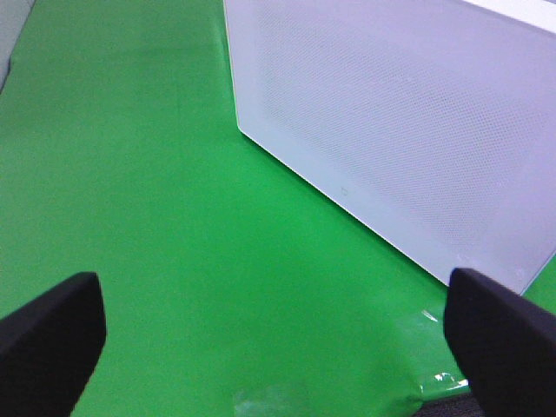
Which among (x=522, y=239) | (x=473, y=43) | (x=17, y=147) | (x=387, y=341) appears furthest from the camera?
(x=17, y=147)

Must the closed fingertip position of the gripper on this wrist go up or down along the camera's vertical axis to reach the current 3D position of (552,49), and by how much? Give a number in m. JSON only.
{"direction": "up", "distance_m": 0.105}

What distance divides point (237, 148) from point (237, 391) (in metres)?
0.293

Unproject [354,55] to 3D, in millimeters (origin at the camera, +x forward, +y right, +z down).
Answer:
(334, 61, -104)

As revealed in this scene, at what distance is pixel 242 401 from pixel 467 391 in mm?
175

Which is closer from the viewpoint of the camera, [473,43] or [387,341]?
[473,43]

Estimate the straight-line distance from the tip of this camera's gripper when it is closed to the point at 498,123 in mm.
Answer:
216

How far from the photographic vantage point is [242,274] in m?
0.415

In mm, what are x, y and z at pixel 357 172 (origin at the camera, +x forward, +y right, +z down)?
(408, 77, -16)

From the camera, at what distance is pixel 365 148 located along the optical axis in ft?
1.248

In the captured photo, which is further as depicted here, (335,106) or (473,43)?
(335,106)

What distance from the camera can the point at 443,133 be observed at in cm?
30.6

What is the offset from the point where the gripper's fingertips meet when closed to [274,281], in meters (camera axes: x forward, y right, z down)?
(0.287, -0.002, 0.056)

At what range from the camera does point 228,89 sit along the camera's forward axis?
62.9cm

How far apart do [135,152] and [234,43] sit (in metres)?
0.193

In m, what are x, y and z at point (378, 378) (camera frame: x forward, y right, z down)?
(0.345, 0.081, 0.151)

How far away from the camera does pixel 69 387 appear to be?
0.102m

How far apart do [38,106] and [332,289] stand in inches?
19.55

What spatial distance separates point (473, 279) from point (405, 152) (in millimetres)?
248

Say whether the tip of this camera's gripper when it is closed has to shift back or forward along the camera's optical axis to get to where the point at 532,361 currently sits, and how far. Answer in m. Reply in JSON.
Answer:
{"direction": "back", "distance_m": 0.035}

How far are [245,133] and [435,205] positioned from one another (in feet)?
0.894

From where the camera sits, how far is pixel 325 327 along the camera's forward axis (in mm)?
376

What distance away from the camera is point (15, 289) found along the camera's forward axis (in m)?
0.413

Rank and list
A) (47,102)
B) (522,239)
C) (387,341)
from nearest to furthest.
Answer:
(522,239), (387,341), (47,102)

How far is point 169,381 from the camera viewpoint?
349 millimetres

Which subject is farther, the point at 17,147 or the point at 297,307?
the point at 17,147

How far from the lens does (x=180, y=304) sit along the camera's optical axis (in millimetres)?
395
